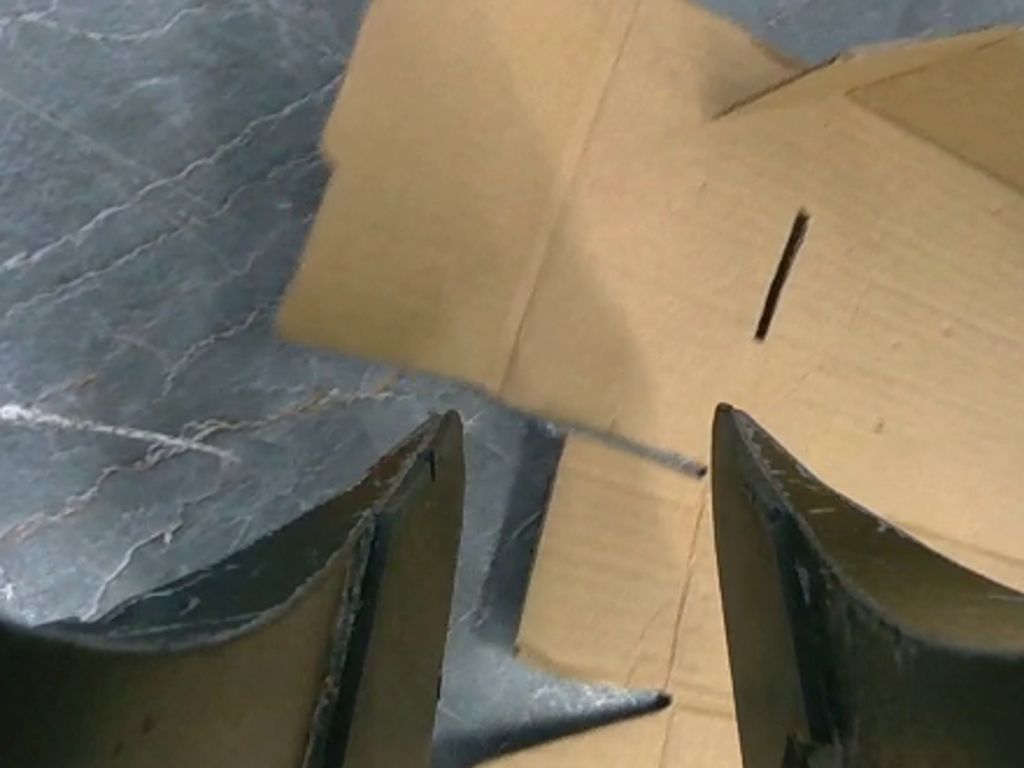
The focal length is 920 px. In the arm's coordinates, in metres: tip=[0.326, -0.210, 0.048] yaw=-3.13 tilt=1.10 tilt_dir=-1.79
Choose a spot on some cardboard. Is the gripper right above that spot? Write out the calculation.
Cardboard: at (580, 166)
Spot straight below the gripper: (511, 447)
Error right in the image ≈ 0.012 m
Error up in the image ≈ 0.058 m
Image right, in the arm's axes = (cos(yaw), sin(yaw)) = (cos(-3.13), sin(-3.13)) = (-1.000, -0.012)
Image up, in the arm's axes = (-sin(yaw), cos(yaw)) = (0.012, -1.000)
Move = error right * image right + error up * image up = 0.012 * (-1.000, -0.012) + 0.058 * (0.012, -1.000) = (-0.011, -0.058) m
Target = tip + move = (0.326, -0.210) + (-0.011, -0.058) = (0.315, -0.268) m
Length of the move = sqrt((-0.011)^2 + (-0.058)^2) = 0.059 m
Lined up (within 0.02 m)? 0.059 >= 0.02, so no
